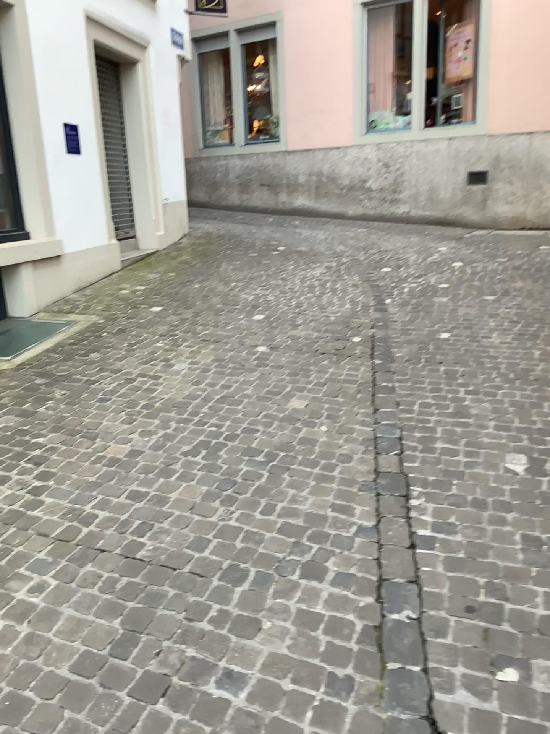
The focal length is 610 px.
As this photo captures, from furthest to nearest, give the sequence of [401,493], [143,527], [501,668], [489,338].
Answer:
1. [489,338]
2. [401,493]
3. [143,527]
4. [501,668]

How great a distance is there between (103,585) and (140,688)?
47cm

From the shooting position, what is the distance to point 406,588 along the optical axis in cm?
211

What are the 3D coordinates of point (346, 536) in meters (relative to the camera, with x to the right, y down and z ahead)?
(0.29, 0.69, 2.39)

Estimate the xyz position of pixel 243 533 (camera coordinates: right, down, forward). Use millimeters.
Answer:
(-119, 687, 2406)

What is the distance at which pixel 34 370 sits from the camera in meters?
4.10

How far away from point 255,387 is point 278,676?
213 centimetres

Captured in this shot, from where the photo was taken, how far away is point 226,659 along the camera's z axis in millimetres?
1834

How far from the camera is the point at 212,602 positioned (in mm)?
2055

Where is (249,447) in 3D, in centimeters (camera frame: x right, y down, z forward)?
(-12, 44, 305)

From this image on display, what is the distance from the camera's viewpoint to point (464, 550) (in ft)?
7.45

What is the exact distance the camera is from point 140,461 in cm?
293

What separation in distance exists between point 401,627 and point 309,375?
2.14 m

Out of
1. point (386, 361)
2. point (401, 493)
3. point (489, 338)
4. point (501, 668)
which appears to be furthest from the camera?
point (489, 338)

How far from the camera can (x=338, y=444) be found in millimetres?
3080

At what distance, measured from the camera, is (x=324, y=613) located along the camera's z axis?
2008 millimetres

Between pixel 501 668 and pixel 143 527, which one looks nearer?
pixel 501 668

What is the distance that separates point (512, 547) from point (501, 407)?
1260mm

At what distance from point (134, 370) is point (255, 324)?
48.9 inches

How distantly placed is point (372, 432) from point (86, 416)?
5.20 ft

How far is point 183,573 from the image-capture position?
2.18 metres

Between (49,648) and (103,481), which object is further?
(103,481)
